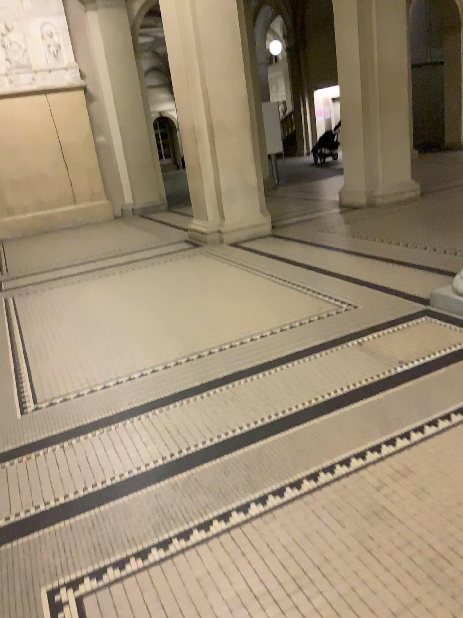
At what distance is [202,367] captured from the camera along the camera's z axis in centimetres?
323

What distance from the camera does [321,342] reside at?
3.33 metres

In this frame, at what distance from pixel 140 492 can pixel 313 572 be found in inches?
32.0

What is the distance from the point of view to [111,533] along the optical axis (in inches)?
75.6

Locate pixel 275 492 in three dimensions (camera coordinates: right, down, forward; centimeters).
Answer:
(17, 74, 201)

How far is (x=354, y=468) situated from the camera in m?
2.09

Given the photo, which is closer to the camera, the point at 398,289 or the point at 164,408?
the point at 164,408

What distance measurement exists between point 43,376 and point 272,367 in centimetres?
155

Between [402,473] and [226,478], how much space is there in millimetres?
707

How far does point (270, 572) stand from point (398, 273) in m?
3.38

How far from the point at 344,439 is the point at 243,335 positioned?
146cm

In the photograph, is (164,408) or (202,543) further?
(164,408)

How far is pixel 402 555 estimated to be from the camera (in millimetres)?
1651

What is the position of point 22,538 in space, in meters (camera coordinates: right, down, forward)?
(-0.79, 0.90, 1.95)

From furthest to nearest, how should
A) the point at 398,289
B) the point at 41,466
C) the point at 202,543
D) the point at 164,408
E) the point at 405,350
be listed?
the point at 398,289 > the point at 405,350 > the point at 164,408 > the point at 41,466 > the point at 202,543

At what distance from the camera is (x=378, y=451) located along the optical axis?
2.17 m

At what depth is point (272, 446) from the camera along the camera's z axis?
2311 millimetres

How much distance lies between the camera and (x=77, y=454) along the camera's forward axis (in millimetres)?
2479

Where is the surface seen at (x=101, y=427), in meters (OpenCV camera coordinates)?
(-0.68, 0.66, 2.69)

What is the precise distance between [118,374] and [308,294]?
5.81ft

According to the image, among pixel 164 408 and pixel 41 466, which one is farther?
pixel 164 408

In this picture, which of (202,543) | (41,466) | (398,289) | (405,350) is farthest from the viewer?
(398,289)

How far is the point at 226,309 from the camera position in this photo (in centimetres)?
422
